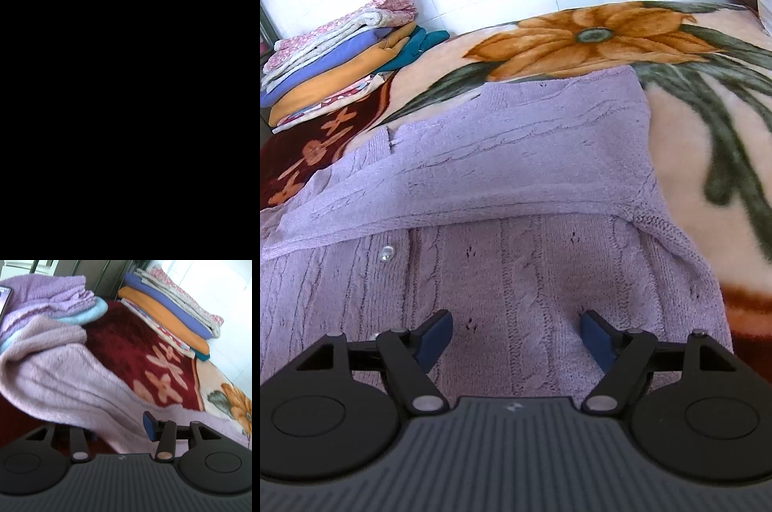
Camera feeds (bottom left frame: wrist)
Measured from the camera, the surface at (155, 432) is 10.3 cm away.
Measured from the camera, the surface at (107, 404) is 16.1 cm away.
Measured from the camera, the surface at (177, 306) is 49.9 cm away.
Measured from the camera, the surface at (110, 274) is 45.1 cm away.
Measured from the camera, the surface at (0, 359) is 9.1 cm away.
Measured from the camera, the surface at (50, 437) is 7.2 cm away.
